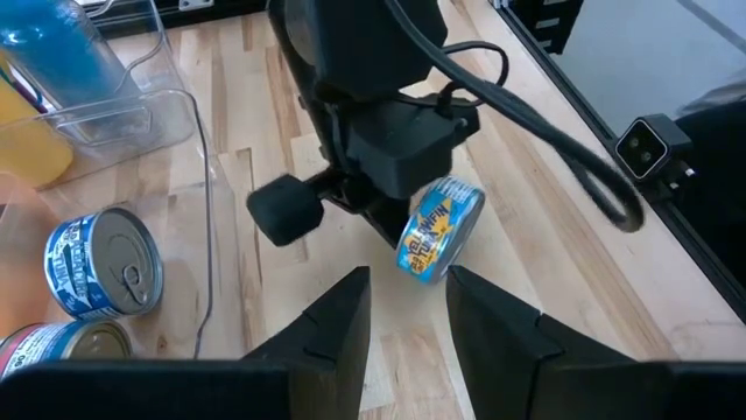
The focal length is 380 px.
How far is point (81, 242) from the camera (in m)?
0.254
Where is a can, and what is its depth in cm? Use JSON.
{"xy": [437, 229], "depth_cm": 24.5}
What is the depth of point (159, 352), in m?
0.299
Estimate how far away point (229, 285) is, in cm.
32.9
